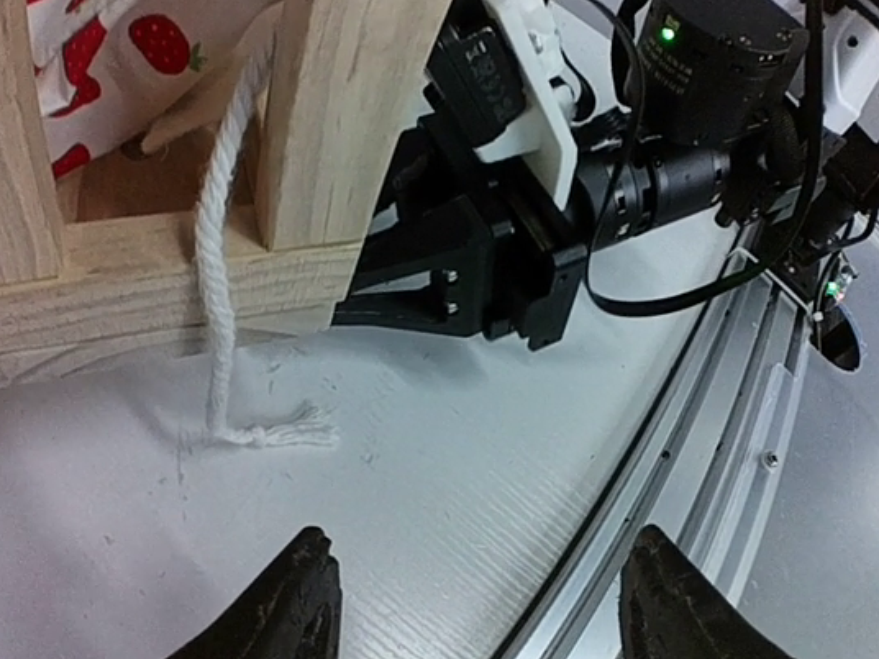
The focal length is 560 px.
Tapping the metal rail located at (x=750, y=377) on its right side as the camera sees it: will that move the metal rail located at (x=750, y=377) away from the corner post located at (x=363, y=49)? no
Sweeping your gaze up the frame from its lower edge, which would you notice first, the corner post located at (x=363, y=49) or the metal rail located at (x=750, y=377)? the metal rail
With only the camera's flash lighting them and equally reflective surfaces, which should I tell someone will look brighter, the metal rail located at (x=750, y=377) or the corner post located at (x=363, y=49)? the corner post
Counting pixel rows from the top of the image, which of the corner post located at (x=363, y=49) or the metal rail located at (x=750, y=377) has the lower row index? the corner post
Suppose a depth sensor's output is colored so far things are bright and near things are dark. Which of the corner post located at (x=363, y=49) or the metal rail located at (x=750, y=377) shows up brighter? the metal rail
